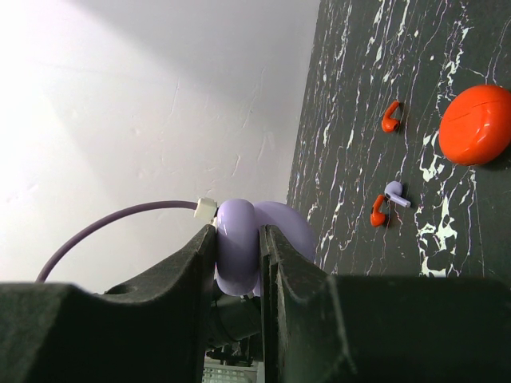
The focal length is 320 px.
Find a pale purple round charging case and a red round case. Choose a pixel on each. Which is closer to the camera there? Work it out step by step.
Pale purple round charging case: pixel (239, 255), depth: about 13.8 cm
Red round case: pixel (475, 124), depth: about 18.0 cm
Comparison: 13.8 < 18.0
Answer: pale purple round charging case
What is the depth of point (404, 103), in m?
0.30
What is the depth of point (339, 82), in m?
0.52
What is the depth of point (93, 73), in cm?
77.4
